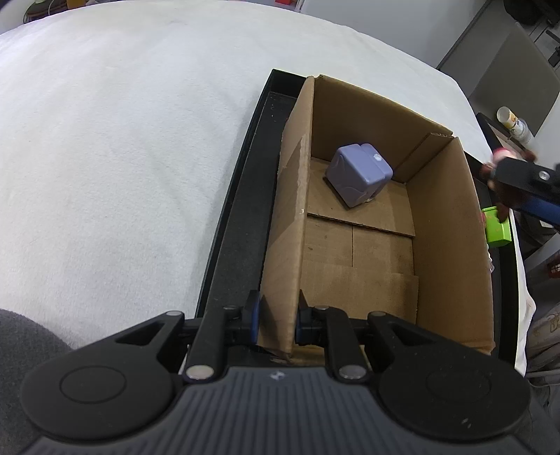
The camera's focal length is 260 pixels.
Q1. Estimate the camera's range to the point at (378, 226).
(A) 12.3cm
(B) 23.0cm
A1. B

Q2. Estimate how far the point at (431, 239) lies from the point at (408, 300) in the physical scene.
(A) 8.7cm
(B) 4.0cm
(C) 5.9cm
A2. C

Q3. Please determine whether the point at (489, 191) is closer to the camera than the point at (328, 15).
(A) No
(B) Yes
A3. B

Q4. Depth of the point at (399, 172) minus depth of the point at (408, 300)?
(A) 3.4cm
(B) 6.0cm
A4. A

